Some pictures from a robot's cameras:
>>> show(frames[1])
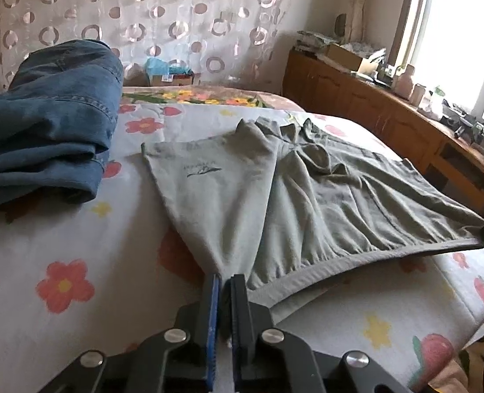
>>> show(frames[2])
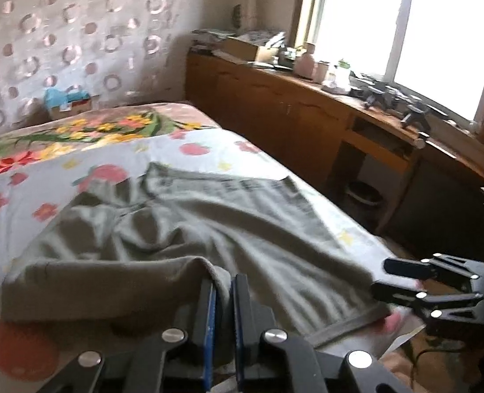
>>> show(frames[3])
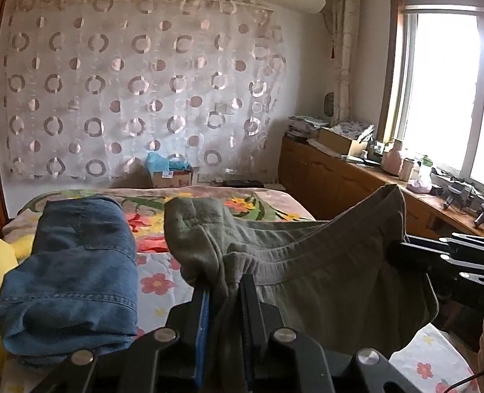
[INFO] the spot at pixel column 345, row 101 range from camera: 2.122 metres.
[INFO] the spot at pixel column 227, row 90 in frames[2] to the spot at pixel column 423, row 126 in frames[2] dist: 1.302 metres.
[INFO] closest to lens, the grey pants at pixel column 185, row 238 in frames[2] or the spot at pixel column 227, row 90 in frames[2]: The grey pants at pixel column 185, row 238 in frames[2].
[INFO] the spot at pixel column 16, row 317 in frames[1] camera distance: 0.120 metres.
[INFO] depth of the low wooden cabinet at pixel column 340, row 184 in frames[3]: 1.836 metres.
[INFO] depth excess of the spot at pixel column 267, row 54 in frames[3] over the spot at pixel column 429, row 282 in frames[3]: 1.896 metres.
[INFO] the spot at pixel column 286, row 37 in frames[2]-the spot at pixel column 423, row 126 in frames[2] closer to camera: The spot at pixel column 423, row 126 in frames[2].
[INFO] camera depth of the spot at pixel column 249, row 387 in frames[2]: 0.062 metres.
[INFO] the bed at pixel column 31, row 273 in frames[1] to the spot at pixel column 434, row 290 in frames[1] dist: 0.358 metres.
